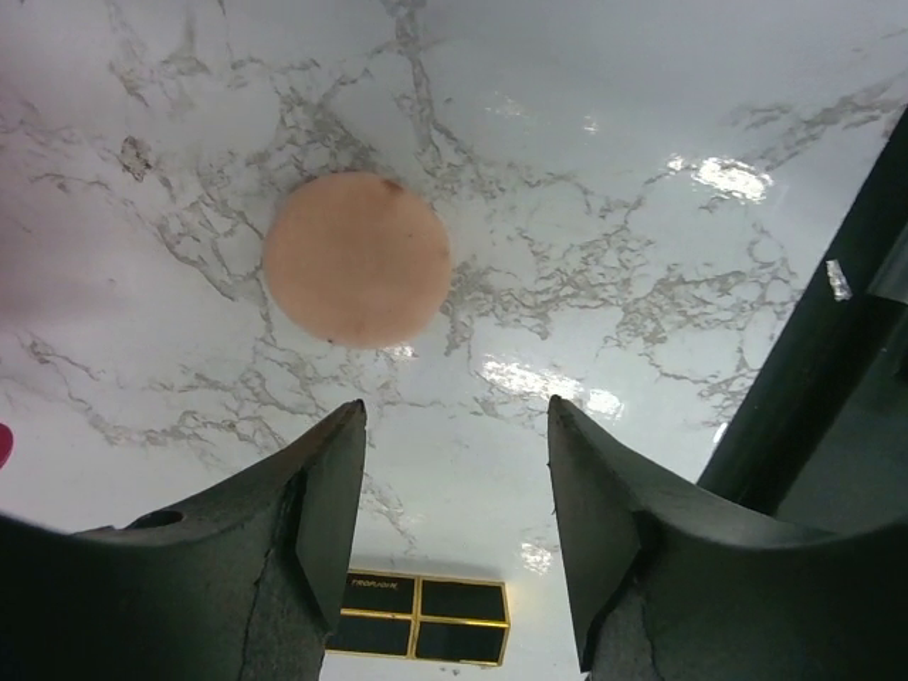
Q: In this image, is the round peach puff narrower than 90 mm?
A: yep
Q: What's the camera's distance to the round peach puff in millimeters? Tell me briefly.
A: The round peach puff lies at roughly 174 mm from the camera.
